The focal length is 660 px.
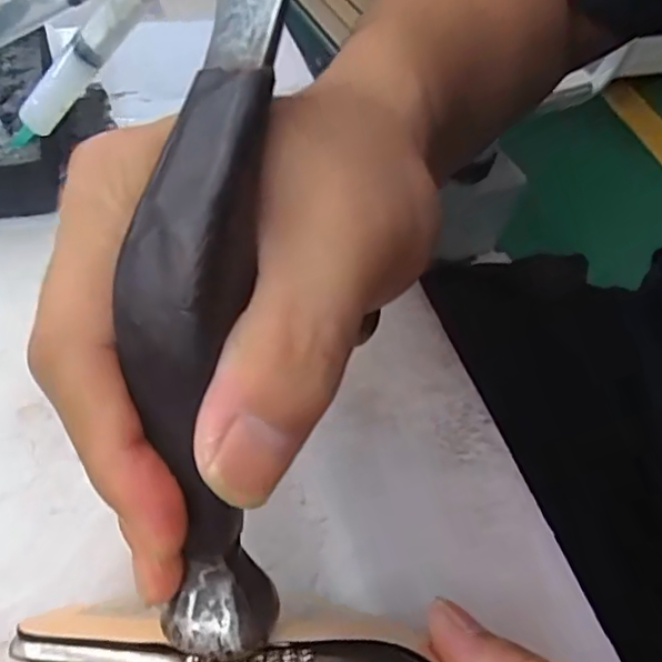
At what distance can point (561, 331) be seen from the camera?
54.3 centimetres

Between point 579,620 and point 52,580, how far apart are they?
0.632ft

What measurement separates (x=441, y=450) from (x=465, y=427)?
16mm

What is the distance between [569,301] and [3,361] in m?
0.42

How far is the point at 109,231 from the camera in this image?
0.441 feet

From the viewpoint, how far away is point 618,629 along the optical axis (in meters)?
0.49

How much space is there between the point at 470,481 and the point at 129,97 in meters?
0.28

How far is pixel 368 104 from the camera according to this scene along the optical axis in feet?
0.59

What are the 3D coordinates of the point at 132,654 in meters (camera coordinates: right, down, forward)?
(-0.049, 0.080, 0.152)

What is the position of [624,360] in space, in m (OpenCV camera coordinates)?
(0.211, 0.025, 0.531)

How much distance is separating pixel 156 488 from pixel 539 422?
46.3 centimetres

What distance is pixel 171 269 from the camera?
0.12 metres

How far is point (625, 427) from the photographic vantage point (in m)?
0.53

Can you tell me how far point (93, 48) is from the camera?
0.899 feet

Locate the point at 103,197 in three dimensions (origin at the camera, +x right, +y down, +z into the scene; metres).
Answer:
(-0.049, -0.028, 0.137)

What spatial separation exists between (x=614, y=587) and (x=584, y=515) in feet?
0.17

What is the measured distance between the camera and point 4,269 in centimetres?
30.2

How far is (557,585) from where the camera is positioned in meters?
0.26
